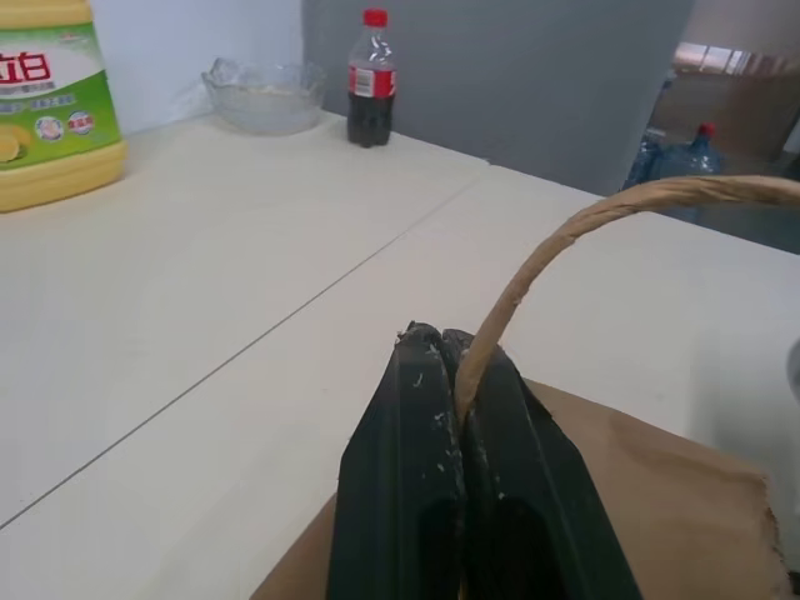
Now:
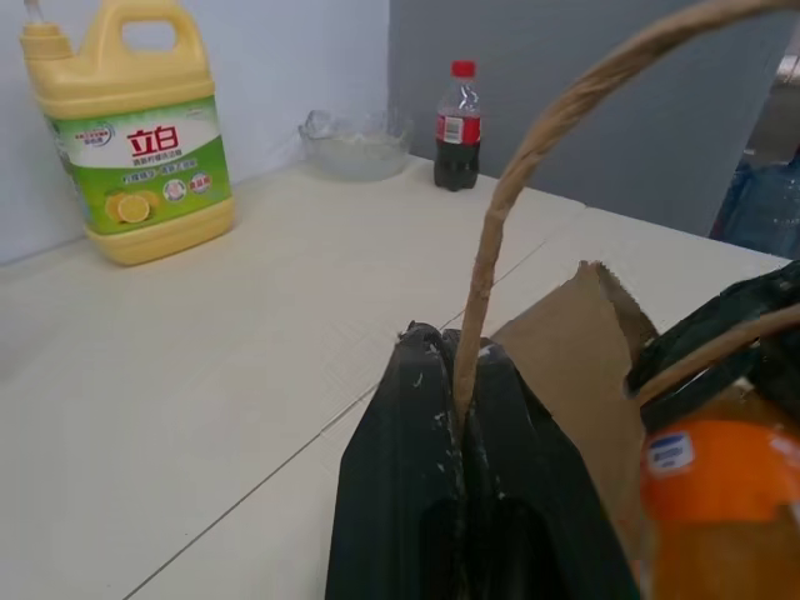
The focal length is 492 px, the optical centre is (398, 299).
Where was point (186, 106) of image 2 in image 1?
[58, 32]
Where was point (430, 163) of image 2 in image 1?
[343, 119]
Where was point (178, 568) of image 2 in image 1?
[27, 520]
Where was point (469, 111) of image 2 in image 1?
[380, 64]
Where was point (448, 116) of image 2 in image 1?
[358, 68]
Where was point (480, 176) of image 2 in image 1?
[393, 134]
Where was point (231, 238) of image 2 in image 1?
[122, 187]
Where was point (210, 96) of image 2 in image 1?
[88, 24]
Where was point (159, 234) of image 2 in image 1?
[33, 178]
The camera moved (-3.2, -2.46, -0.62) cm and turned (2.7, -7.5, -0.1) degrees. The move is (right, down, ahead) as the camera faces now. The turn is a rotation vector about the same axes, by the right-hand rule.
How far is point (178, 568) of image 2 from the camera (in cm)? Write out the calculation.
In image 1: (27, 520)
Lens distortion: too large to triangulate
Depth ≈ 26.0 cm
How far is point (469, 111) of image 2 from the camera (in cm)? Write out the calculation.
In image 1: (380, 64)
Lens distortion: small
Without the rotation = (380, 64) rotated by (-2.7, 7.5, 0.1) degrees = (445, 91)
Parallax in x = 445 - 469 = -24 px
Pixels from centre = 445 - 398 = 47 px
Depth = (focal length · move right - pixels from centre · move ahead) / parallax = (492 · (-3.2) - 47 · (-0.62)) / (-24) = (-1574.4 - (-29.14)) / (-24) = -1545.26 / (-24) = 64.4 cm
